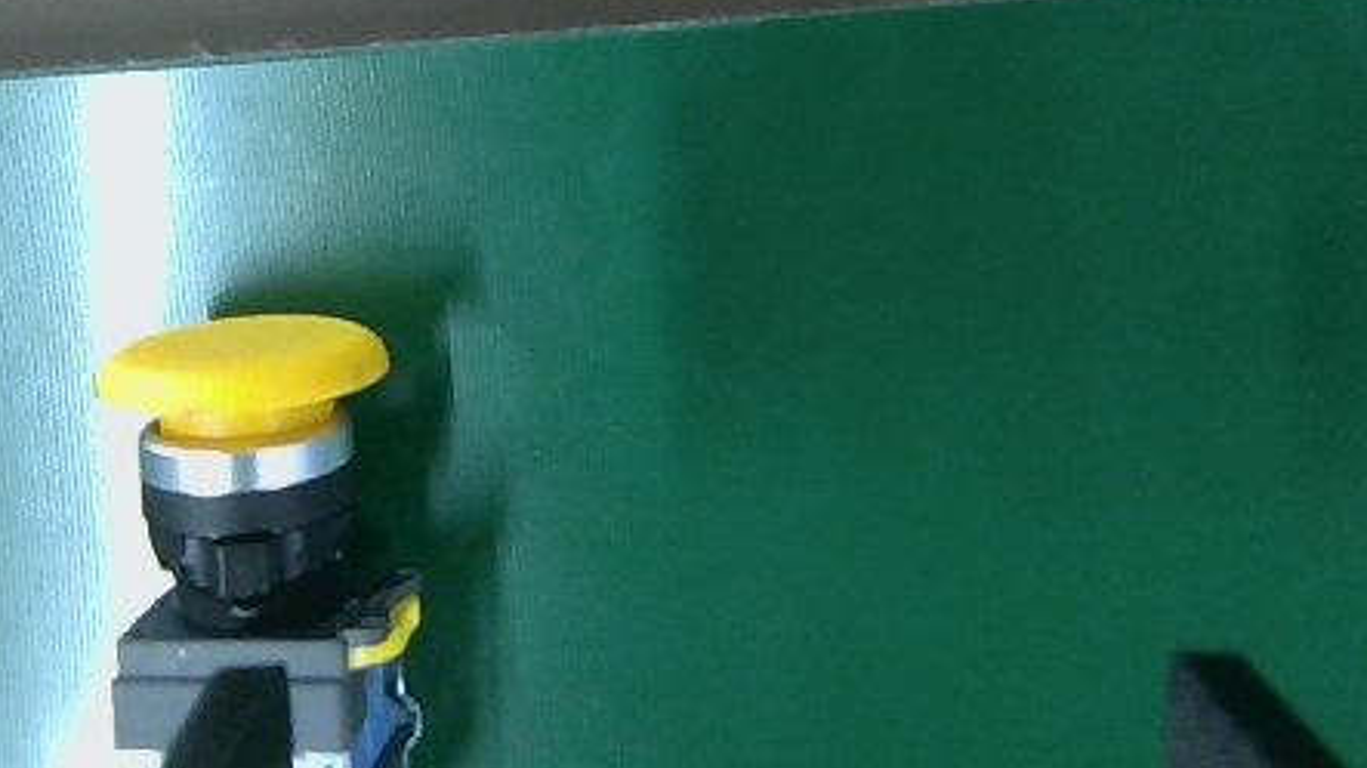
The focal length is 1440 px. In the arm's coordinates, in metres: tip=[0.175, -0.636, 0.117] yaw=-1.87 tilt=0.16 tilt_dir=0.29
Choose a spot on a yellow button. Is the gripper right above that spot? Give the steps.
Yellow button: at (254, 377)
Spot straight below the gripper: (728, 570)
Error right in the image ~ -0.063 m
Error up in the image ~ 0.033 m
Image right, in the arm's axes = (cos(yaw), sin(yaw)) = (cos(-1.87), sin(-1.87)) = (-0.295, -0.956)
Image up, in the arm's axes = (-sin(yaw), cos(yaw)) = (0.956, -0.295)
Move = error right * image right + error up * image up = -0.063 * (-0.295, -0.956) + 0.033 * (0.956, -0.295) = (0.050, 0.050) m
Goal = tip + move = (0.175, -0.636) + (0.050, 0.050) = (0.225, -0.586) m
Length of the move = sqrt(0.050**2 + 0.050**2) = 0.071 m
Lined up (within 0.02 m)? 0.071 >= 0.02, so no
